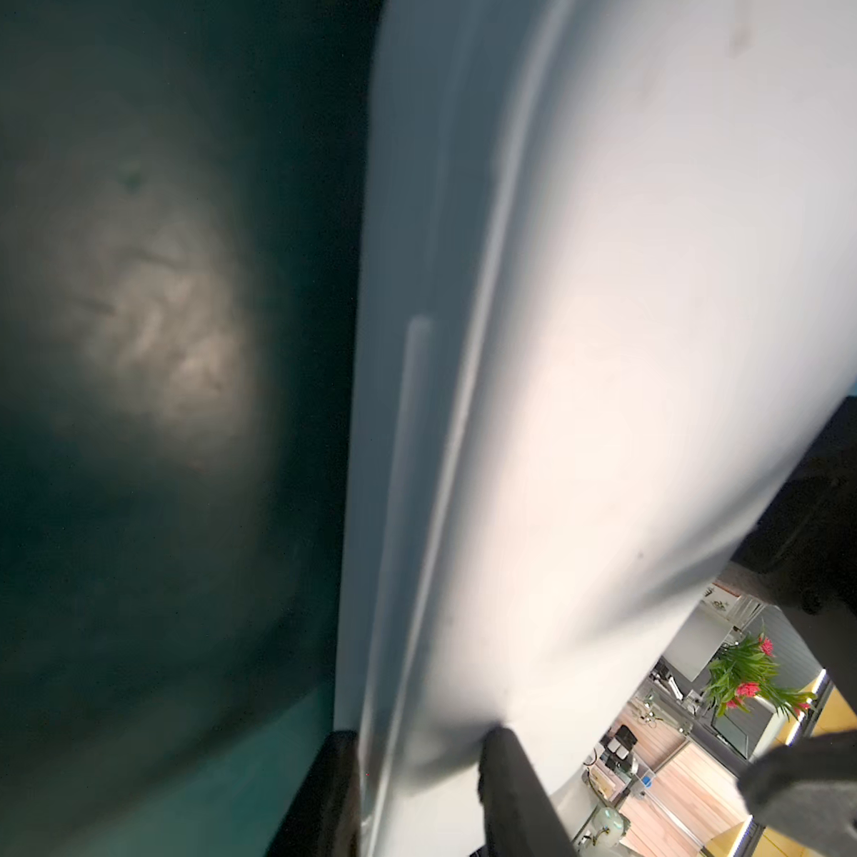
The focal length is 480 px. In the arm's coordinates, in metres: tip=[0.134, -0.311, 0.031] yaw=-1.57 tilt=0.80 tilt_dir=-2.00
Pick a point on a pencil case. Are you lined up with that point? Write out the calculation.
Pencil case: pixel (642, 371)
Where the gripper would land if it went straight down: (431, 715)
Gap right in the image ≈ 0.024 m
Gap up in the image ≈ 0.071 m
Image right, in the arm's axes = (cos(yaw), sin(yaw)) = (cos(-1.57), sin(-1.57)) = (0.001, -1.000)
Image up, in the arm's axes = (-sin(yaw), cos(yaw)) = (1.000, 0.001)
Move = gap right * image right + gap up * image up = 0.024 * (0.001, -1.000) + 0.071 * (1.000, 0.001) = (0.071, -0.024) m
New position = tip + move = (0.134, -0.311) + (0.071, -0.024) = (0.205, -0.335) m
Distance to move = sqrt(0.071^2 + (-0.024)^2) = 0.075 m
Lined up (within 0.02 m)? 0.075 >= 0.02, so no
